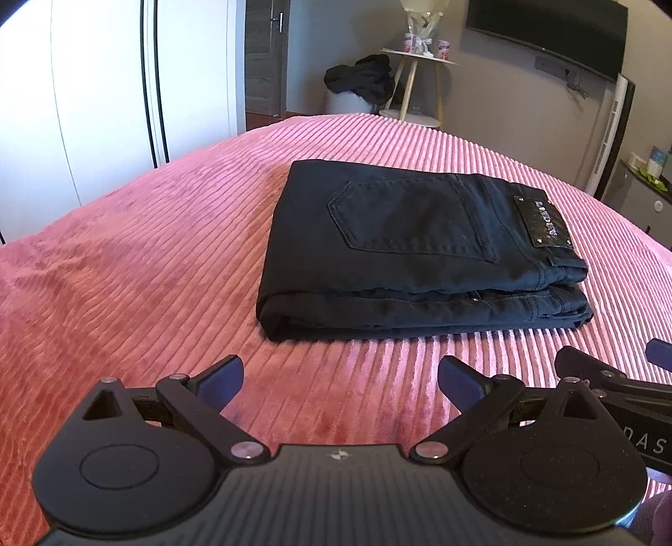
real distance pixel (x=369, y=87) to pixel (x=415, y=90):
29.3 cm
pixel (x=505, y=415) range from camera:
7.3 cm
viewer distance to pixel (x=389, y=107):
159.1 cm
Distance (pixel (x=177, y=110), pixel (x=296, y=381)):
132.5 cm
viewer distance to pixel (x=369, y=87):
152.3 cm
